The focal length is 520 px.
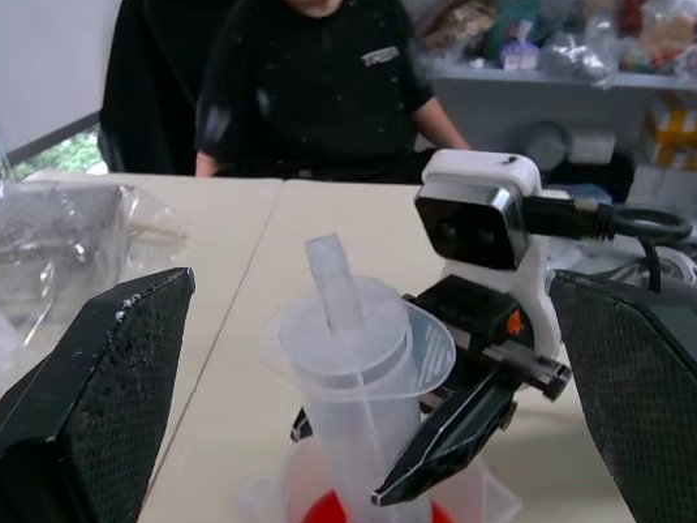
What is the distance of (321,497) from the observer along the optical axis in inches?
10.30

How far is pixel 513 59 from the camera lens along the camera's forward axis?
1.427 meters

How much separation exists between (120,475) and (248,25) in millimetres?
1000

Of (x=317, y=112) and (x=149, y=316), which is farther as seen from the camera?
(x=317, y=112)

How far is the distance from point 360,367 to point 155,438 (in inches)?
3.27

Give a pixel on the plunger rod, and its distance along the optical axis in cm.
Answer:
(330, 275), 16.0 cm

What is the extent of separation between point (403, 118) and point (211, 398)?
821 millimetres

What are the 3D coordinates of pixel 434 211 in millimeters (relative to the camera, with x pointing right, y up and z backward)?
(37, 22, -226)

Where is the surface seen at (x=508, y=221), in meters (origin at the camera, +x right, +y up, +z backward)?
(0.062, 0.016, -0.204)

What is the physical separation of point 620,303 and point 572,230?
128 mm

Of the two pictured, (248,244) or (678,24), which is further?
(678,24)

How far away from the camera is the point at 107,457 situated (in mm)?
65

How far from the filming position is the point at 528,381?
20.5 centimetres

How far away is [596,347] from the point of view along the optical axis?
0.088 meters

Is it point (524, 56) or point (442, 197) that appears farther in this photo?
point (524, 56)

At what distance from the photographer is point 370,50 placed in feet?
3.170

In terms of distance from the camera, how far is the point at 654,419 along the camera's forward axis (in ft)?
0.241

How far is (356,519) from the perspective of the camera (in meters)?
0.219
